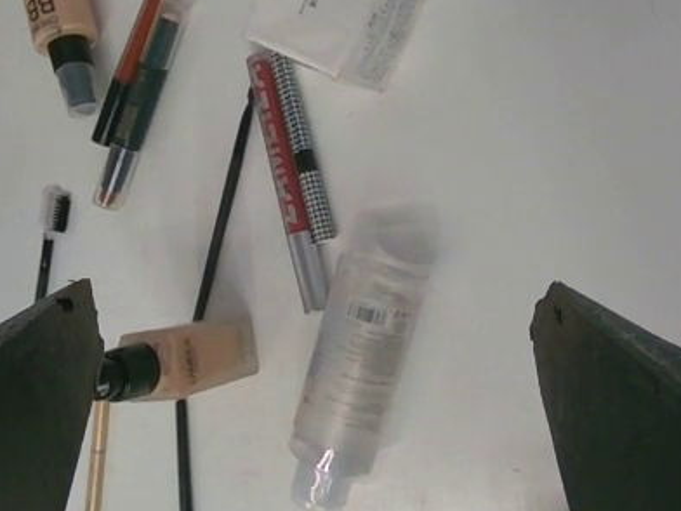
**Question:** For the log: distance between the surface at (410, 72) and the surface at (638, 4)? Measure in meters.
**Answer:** 0.100

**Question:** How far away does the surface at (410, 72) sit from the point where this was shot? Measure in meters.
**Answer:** 0.343

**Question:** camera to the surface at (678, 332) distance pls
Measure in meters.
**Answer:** 0.298

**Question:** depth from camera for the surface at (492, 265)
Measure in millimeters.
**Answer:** 330

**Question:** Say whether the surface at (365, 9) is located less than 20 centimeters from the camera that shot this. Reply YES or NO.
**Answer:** NO

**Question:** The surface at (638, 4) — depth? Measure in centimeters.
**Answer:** 29.7

